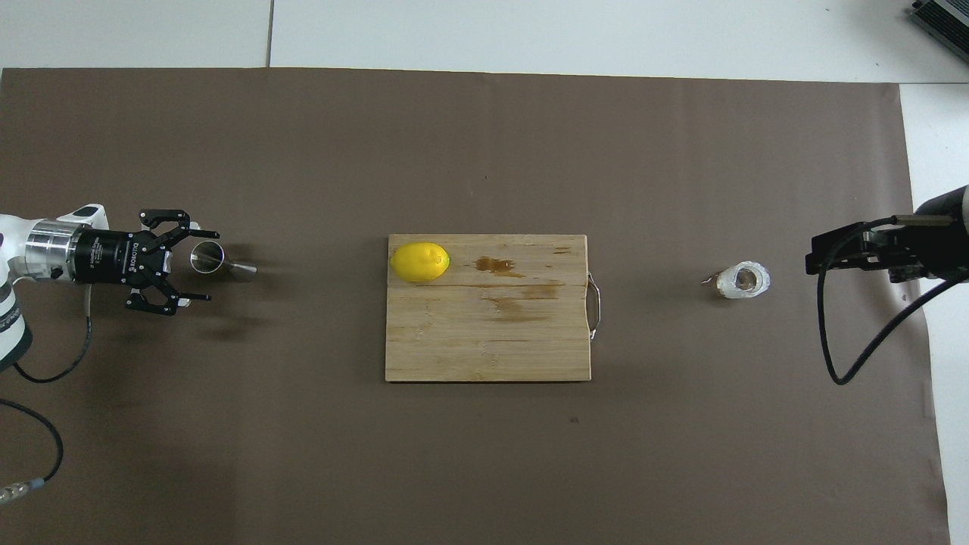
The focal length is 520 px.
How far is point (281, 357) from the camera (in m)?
0.855
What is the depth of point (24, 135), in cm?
91.2
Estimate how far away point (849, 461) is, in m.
0.846
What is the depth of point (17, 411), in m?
0.811
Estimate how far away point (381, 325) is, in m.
0.861
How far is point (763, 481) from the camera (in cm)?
84.4
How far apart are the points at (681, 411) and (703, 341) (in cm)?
12.1
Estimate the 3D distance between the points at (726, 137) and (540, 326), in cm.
47.8
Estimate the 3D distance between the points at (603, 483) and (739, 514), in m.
0.221
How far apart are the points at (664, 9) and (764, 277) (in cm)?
52.6
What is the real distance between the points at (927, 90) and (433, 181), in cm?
90.4
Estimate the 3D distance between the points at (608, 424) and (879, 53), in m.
0.839
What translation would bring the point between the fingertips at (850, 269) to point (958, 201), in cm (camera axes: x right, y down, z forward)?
-2.5, -5.0, -15.1
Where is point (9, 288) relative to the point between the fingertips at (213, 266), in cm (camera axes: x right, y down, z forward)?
-21.4, 3.1, -9.6
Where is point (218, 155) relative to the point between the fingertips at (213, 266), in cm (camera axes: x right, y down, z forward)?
-5.9, -19.3, 12.9
